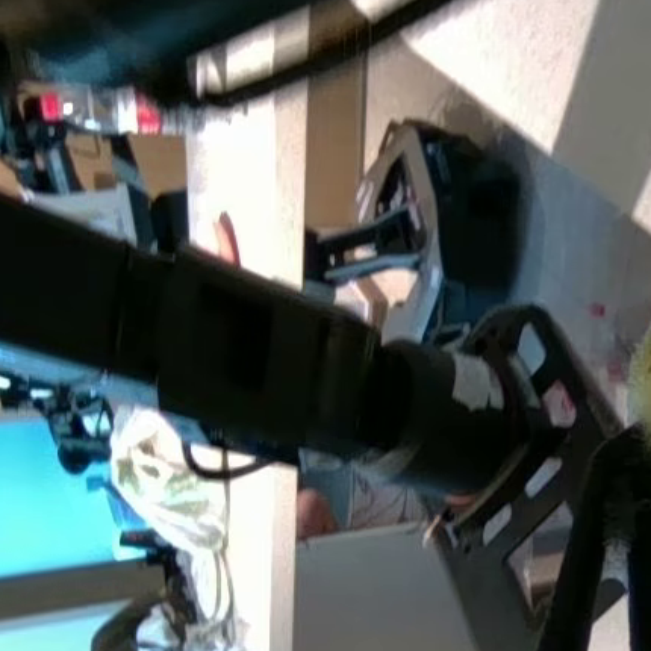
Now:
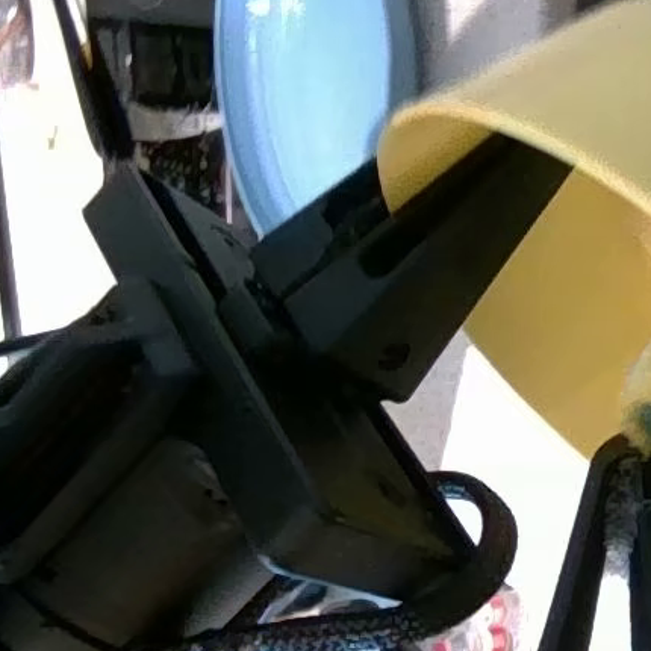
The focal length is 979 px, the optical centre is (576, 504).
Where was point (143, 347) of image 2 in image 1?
moved
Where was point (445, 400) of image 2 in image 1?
out of view
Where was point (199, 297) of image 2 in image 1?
moved
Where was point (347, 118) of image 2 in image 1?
out of view
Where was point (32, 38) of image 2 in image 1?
out of view
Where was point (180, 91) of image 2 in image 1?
out of view
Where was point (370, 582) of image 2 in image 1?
moved
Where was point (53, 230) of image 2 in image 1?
out of view
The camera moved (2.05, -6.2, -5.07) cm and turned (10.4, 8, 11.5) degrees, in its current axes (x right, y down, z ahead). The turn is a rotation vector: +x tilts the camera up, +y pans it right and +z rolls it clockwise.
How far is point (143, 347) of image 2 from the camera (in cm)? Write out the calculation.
In image 1: it moved, so can't triangulate
Depth ≈ 19.2 cm
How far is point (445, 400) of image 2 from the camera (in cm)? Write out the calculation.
In image 1: out of view, so can't triangulate
Depth ≈ 49.6 cm
